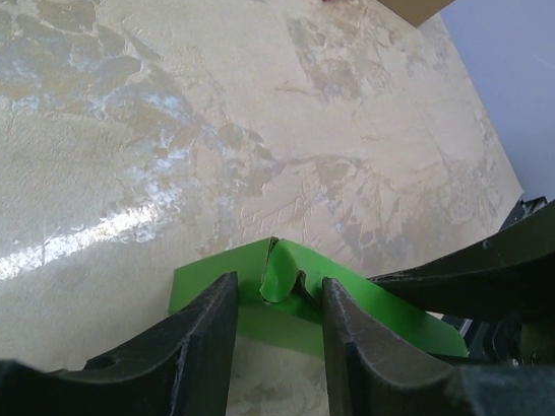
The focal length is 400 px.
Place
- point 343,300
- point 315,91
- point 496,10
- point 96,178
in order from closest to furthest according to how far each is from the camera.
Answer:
point 343,300 < point 96,178 < point 315,91 < point 496,10

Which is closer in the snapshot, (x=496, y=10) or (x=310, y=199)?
(x=310, y=199)

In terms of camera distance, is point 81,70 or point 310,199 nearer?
point 81,70

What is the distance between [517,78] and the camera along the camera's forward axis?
0.597 metres

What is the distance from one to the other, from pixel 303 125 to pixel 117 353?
0.251 meters

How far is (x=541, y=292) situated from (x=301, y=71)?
24.8 centimetres

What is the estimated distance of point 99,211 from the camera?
0.191 metres

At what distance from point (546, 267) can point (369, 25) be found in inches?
14.93

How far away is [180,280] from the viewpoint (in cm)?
19.1

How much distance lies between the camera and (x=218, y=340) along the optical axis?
11.2 cm

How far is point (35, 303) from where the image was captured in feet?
0.537

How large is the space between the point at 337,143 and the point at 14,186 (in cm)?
22.7

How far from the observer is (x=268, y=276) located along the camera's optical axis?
14.0 cm

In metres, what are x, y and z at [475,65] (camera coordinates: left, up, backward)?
(-0.322, 0.233, -0.630)

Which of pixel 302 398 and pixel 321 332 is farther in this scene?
pixel 302 398

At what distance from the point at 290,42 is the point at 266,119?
0.089 meters

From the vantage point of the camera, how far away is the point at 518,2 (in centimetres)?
56.8

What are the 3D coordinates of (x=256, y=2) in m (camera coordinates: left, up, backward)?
(0.016, 0.163, -0.318)

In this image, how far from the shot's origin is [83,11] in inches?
8.67

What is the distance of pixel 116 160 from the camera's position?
0.204 metres

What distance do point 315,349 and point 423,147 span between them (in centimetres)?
30.1

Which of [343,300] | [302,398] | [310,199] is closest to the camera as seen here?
[343,300]

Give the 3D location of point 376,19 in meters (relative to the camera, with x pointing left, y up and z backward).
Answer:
(-0.113, 0.214, -0.449)
